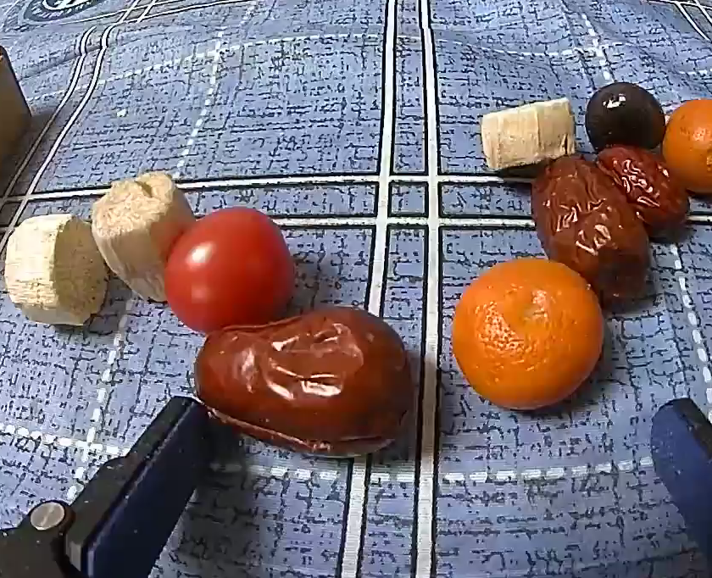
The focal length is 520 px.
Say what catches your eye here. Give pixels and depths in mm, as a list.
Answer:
- red tomato (229,267): 116 mm
- dark round fruit (625,114): 137 mm
- mandarin (527,333): 98 mm
- large red date (307,381): 96 mm

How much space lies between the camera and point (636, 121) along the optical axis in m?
0.14

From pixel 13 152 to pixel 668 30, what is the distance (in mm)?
303

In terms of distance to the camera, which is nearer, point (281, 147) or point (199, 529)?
point (199, 529)

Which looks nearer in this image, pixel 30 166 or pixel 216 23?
pixel 30 166

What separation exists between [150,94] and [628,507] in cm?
22.1

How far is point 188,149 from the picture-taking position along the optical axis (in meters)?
0.17

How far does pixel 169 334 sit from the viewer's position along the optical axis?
136 mm

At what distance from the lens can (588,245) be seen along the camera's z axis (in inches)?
4.35

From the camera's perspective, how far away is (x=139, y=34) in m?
0.22

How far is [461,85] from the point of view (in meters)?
0.17

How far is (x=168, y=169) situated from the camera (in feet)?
0.56

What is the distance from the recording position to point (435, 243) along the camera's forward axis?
0.465ft

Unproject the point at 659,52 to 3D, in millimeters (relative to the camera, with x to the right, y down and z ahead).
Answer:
(130, -102, 182)

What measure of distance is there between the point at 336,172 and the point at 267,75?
6.2cm

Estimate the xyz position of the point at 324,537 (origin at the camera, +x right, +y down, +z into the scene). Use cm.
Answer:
(-0.8, 5.3, 10.3)

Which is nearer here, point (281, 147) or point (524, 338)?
point (524, 338)

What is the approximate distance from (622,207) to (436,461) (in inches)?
2.93
